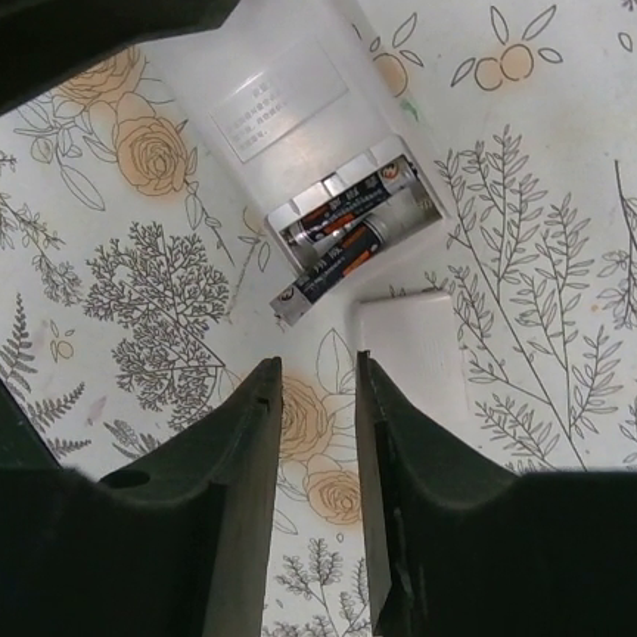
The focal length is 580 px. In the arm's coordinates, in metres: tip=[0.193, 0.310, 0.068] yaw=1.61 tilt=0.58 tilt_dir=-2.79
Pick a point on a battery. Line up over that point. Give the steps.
Battery: pixel (360, 199)
Going straight down, the gripper lands at: (351, 301)
Error right in the picture ≈ 0.004 m
Error up in the picture ≈ 0.038 m
Picture right, in the arm's axes = (cos(yaw), sin(yaw)) = (cos(1.61), sin(1.61)) = (-0.039, 0.999)
Picture up, in the arm's axes = (-sin(yaw), cos(yaw)) = (-0.999, -0.039)
Move = error right · picture right + error up · picture up = 0.004 · (-0.039, 0.999) + 0.038 · (-0.999, -0.039) = (-0.038, 0.003) m
Goal = tip + move = (0.193, 0.310) + (-0.038, 0.003) = (0.155, 0.313) m
Distance to move = √((-0.038)² + 0.003²) = 0.038 m
Lined up to begin with (within 0.02 m)? 0.038 ≥ 0.02, so no
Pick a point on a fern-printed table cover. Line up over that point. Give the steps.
Fern-printed table cover: pixel (596, 86)
Going straight down, the gripper lands at: (351, 301)
Error right in the picture ≈ 0.070 m
Error up in the picture ≈ 0.069 m
Picture right, in the arm's axes = (cos(yaw), sin(yaw)) = (cos(1.61), sin(1.61)) = (-0.039, 0.999)
Picture up, in the arm's axes = (-sin(yaw), cos(yaw)) = (-0.999, -0.039)
Move = error right · picture right + error up · picture up = 0.070 · (-0.039, 0.999) + 0.069 · (-0.999, -0.039) = (-0.072, 0.067) m
Goal = tip + move = (0.193, 0.310) + (-0.072, 0.067) = (0.121, 0.377) m
Distance to move = √((-0.072)² + 0.067²) = 0.098 m
Lined up to begin with (within 0.02 m)? 0.098 ≥ 0.02, so no
